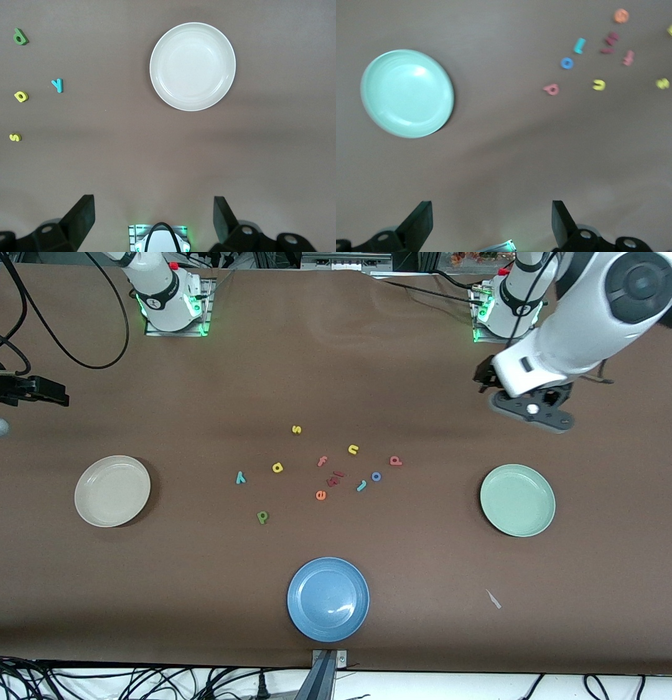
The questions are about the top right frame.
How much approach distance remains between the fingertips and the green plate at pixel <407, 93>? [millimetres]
That'd be 322 mm.
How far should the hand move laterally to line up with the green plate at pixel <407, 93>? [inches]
Best guess: 8.7 in left.
